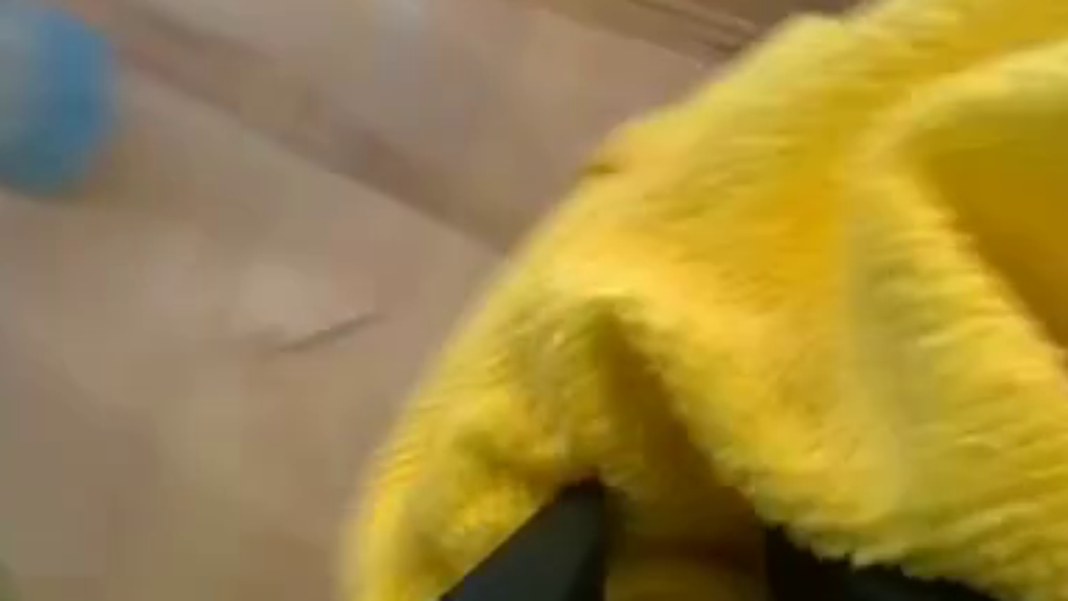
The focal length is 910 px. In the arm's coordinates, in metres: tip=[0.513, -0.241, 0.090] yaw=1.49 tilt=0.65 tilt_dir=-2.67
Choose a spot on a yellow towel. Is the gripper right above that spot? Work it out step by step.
Yellow towel: pixel (680, 518)
Where the gripper would land: (701, 523)
Offset right in the picture ≈ 0.001 m
Offset up in the picture ≈ 0.001 m
Picture right, in the arm's axes = (cos(yaw), sin(yaw)) = (cos(1.49), sin(1.49)) = (0.081, 0.997)
Picture up, in the arm's axes = (-sin(yaw), cos(yaw)) = (-0.997, 0.081)
Move = offset right × picture right + offset up × picture up = 0.001 × (0.081, 0.997) + 0.001 × (-0.997, 0.081) = (-0.001, 0.001) m
Target = tip + move = (0.513, -0.241) + (-0.001, 0.001) = (0.512, -0.240) m
Distance to move = √((-0.001)² + 0.001²) = 0.001 m
Lined up (within 0.02 m)? 0.001 < 0.02, so yes
